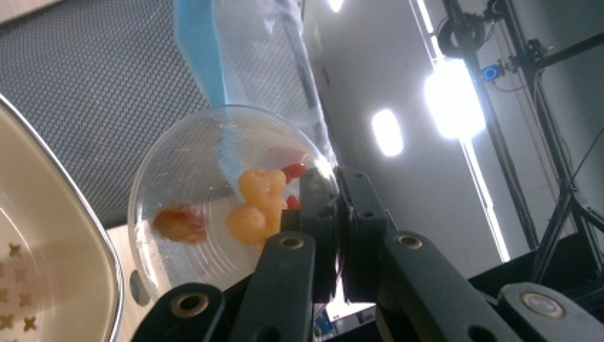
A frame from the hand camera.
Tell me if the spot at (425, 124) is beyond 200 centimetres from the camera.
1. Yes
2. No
1
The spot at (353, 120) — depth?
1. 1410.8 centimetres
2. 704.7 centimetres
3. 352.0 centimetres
3
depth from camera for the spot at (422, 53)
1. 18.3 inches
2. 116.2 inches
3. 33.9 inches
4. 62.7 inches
2
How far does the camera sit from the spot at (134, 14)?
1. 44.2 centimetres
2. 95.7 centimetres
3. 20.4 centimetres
3
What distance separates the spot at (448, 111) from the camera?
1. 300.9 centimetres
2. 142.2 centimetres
1
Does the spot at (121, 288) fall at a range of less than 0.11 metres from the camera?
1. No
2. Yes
1
